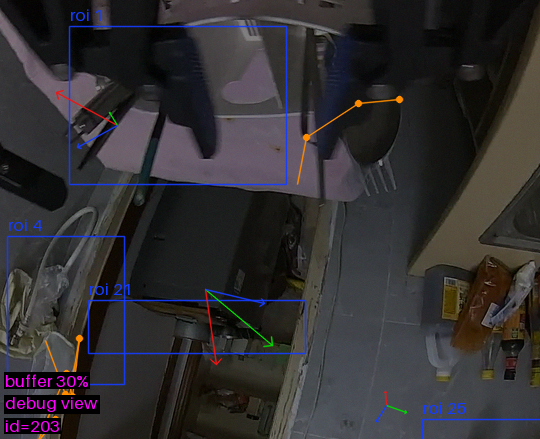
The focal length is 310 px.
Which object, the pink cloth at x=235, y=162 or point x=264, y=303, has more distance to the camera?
Point x=264, y=303 sits farther back.
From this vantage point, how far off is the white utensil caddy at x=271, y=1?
Depth: 0.141 m.
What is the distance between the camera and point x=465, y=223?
Approximately 0.433 m.
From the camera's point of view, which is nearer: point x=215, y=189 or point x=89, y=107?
Point x=89, y=107 is nearer the lens.
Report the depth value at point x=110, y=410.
1.129 m, roughly.
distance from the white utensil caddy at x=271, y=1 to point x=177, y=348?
I'd say 1.961 m.
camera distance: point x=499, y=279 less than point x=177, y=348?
yes
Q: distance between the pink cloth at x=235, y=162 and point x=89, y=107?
~0.278 m
